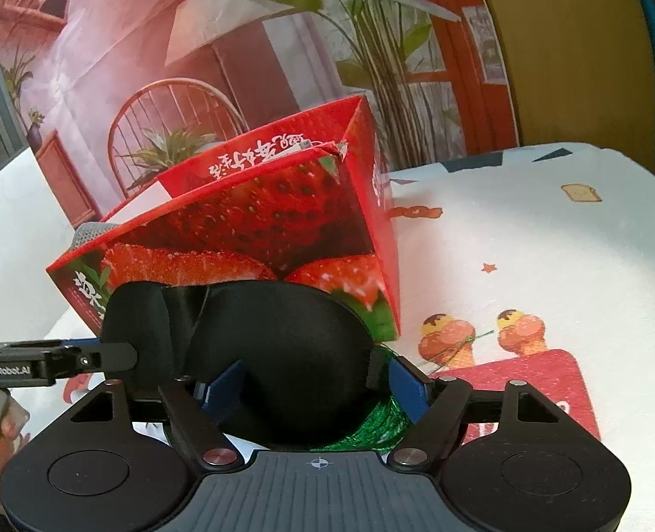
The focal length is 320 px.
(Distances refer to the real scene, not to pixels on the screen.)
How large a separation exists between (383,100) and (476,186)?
0.287m

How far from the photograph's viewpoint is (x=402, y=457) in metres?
0.053

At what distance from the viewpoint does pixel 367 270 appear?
0.176 meters

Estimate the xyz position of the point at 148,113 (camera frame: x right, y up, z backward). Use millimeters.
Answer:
(-402, 355, -599)

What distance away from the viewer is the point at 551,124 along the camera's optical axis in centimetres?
44.3

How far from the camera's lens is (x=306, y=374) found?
129mm

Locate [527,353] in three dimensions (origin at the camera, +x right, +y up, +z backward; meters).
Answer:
(0.117, -0.049, -0.158)

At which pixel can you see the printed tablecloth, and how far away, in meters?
(547, 251), 0.218 meters

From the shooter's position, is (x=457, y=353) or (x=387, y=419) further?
(x=457, y=353)

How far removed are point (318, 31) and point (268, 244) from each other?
19.80 inches

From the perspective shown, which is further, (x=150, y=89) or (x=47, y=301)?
(x=47, y=301)

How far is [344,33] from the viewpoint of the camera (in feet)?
1.519

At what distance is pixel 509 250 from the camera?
237 millimetres

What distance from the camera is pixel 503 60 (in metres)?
0.426

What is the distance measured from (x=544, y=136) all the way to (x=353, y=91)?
1.203ft

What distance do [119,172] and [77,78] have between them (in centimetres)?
30.8

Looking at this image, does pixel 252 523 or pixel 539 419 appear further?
pixel 539 419

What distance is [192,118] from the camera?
0.601m
